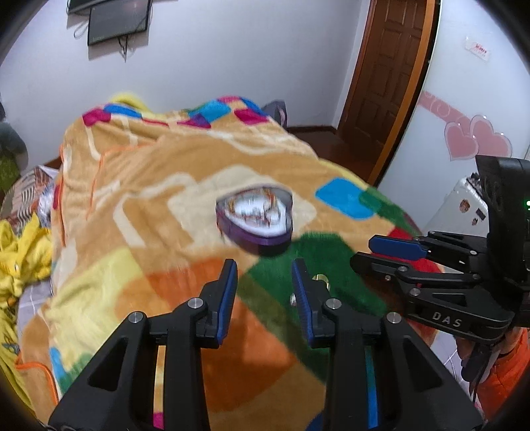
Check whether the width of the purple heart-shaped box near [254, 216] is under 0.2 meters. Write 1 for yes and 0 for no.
1
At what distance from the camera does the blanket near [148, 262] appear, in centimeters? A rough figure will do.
Around 17 centimeters
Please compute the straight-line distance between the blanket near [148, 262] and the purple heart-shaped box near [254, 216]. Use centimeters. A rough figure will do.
Around 14 centimeters
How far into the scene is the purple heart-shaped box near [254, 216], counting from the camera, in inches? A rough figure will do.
Around 10 inches
